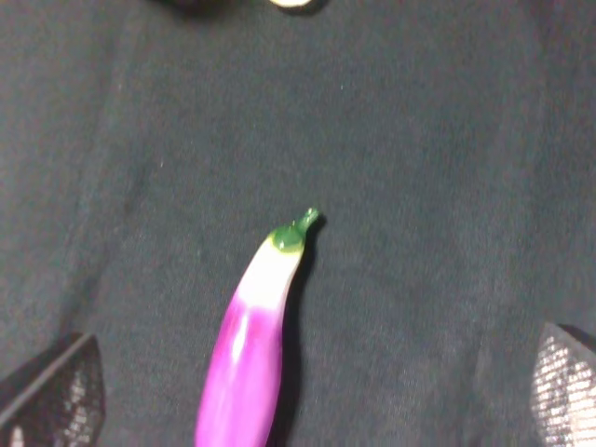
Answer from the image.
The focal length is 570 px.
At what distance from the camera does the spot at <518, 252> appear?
41.6 centimeters.
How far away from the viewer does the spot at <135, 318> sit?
About 41.4 centimeters.
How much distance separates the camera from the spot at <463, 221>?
Its depth is about 41.9 centimeters.
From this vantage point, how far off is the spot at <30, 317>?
I'd say 41.6 centimeters.
